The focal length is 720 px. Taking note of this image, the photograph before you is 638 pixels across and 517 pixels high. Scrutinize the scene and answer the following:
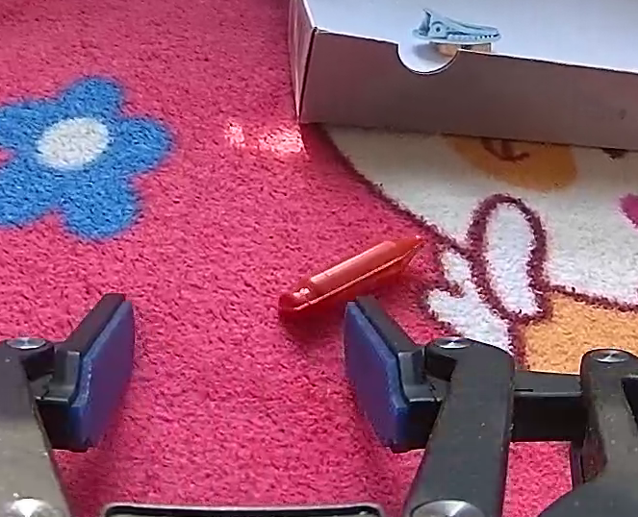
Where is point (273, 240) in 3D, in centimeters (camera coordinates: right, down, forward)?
(-1.3, -0.5, 20.0)

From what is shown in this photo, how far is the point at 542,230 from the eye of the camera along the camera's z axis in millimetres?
220

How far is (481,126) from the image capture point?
0.802ft

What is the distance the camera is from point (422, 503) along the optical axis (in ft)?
0.228

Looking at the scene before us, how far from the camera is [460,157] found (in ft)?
0.786

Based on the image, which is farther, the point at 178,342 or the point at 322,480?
the point at 178,342

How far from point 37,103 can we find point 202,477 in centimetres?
14.5

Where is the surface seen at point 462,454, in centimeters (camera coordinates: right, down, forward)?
(1.6, 2.3, 7.9)

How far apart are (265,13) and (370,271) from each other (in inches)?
6.21

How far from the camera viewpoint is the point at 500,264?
20.6cm

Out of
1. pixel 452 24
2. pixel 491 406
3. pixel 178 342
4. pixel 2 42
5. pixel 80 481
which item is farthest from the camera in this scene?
pixel 452 24

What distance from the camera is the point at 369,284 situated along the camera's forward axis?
188 millimetres

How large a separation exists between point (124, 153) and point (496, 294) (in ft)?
0.391

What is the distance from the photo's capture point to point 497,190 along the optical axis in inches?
9.08

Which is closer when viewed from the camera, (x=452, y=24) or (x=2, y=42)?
(x=2, y=42)

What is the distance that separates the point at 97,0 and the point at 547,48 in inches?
8.06

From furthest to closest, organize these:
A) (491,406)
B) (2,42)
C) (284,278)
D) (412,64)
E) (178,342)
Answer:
(2,42) → (412,64) → (284,278) → (178,342) → (491,406)

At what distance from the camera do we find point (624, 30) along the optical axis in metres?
0.347

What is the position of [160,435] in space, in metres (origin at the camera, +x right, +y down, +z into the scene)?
(-0.033, 0.039, 0.151)

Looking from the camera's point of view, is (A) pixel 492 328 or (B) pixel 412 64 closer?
(A) pixel 492 328

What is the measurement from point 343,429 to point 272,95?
135 millimetres

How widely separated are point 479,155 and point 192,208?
0.334 ft

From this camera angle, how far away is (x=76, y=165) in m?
0.208
